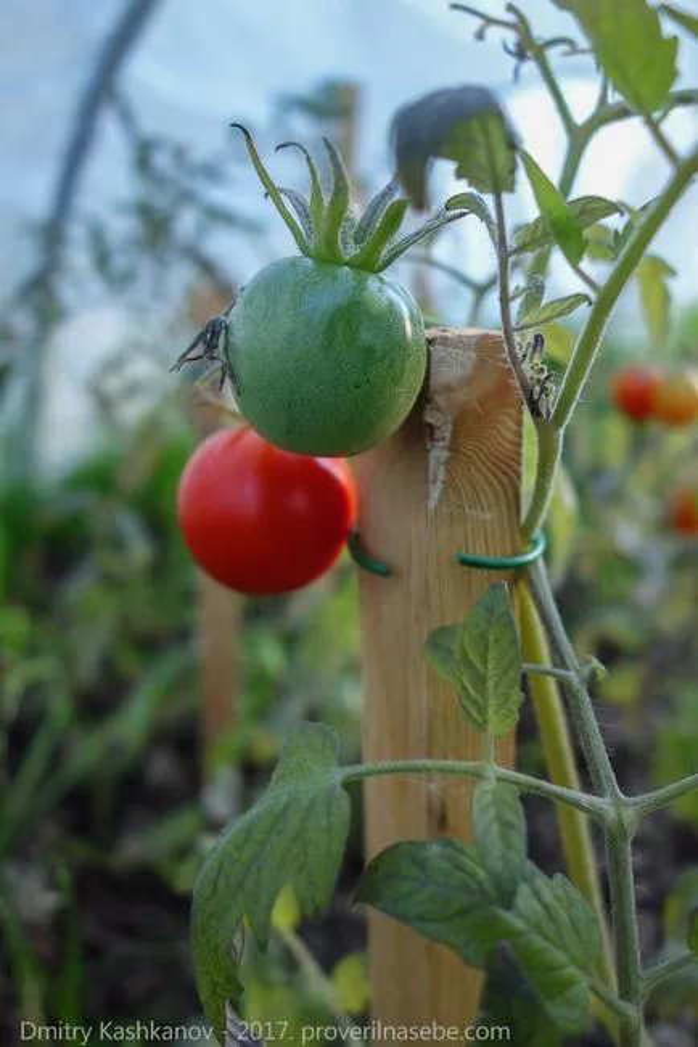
Q1. Can the hand, opened 10 cm, get around the small red tomato @ (262, 512)? (Y/N)
A1. Y

Q2. Can the hand, opened 3 cm, get around the green tomato @ (325, 356)? (Y/N)
A2. N

Q3. How much distance separates the camera from the wooden stake @ (410, 603) (cm)?
A3. 43.8

Q4. If you measured from the camera, would the small red tomato @ (262, 512) or the green tomato @ (325, 356) be closer?
A4. green tomato

